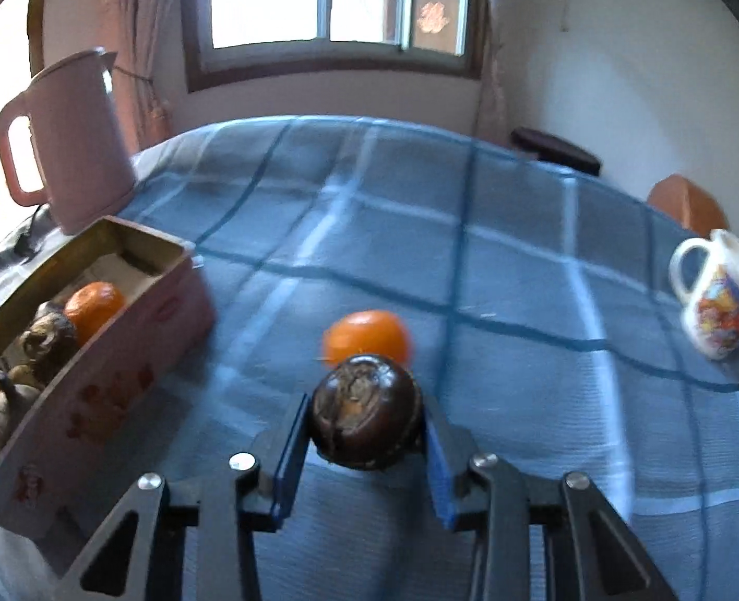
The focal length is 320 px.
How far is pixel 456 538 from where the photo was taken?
0.314ft

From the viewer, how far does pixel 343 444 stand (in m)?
0.09

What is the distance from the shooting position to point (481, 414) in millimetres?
137

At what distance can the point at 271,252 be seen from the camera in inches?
8.85

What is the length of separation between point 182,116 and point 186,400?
3.682ft

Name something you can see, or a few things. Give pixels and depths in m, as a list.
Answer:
- dark fruit (366, 419): 0.095 m
- orange (366, 340): 0.136 m
- cloth (476, 275): 0.218 m

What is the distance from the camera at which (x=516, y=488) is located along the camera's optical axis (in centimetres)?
6.2

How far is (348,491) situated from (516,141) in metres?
2.06

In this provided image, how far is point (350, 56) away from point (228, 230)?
1.37m

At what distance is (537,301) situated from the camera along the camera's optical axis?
20.0 cm

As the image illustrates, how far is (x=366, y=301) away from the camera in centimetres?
18.9

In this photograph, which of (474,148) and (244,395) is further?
(474,148)

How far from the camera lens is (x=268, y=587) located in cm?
7.8

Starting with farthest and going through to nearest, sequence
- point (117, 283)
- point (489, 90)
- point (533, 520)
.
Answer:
point (489, 90), point (117, 283), point (533, 520)

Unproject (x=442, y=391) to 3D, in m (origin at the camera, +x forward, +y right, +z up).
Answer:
(0.147, 0.036, -0.044)

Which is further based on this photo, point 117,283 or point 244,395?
point 117,283

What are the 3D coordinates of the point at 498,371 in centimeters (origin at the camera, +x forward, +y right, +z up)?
(15.7, 6.9, -3.7)

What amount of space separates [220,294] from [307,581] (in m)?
0.17
